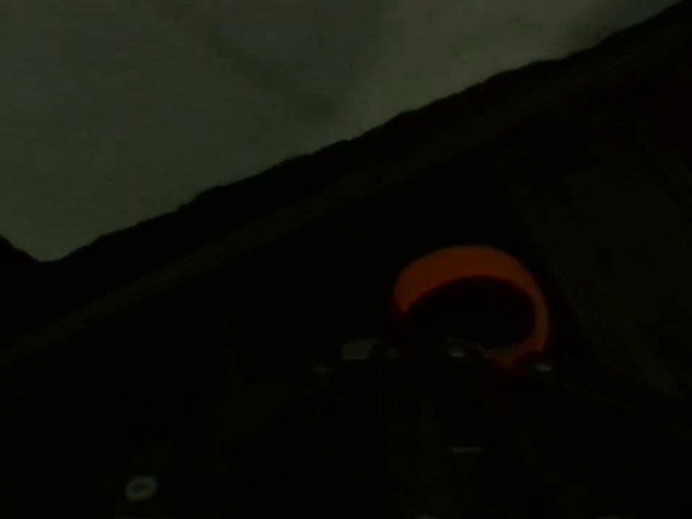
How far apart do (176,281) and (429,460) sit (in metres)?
0.144

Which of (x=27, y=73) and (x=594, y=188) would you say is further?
(x=594, y=188)

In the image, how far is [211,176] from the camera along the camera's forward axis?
16.3 cm

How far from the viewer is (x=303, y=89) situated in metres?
0.145

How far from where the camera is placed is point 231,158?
0.159 meters

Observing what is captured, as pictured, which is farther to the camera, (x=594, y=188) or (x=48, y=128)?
(x=594, y=188)

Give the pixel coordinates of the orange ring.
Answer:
[471,262]

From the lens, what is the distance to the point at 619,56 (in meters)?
0.174

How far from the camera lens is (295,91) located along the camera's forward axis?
14.4cm

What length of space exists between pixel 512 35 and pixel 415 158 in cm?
4.9

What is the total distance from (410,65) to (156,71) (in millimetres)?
69

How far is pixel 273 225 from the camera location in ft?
0.632

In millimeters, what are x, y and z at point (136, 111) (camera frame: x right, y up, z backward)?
(-54, 38, -132)

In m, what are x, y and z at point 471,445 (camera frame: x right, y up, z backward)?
(0.023, -0.035, -0.102)

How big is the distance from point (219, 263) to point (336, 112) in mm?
77

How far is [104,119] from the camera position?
5.16 inches

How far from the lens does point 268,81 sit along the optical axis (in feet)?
0.454

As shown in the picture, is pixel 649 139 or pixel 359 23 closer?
pixel 359 23
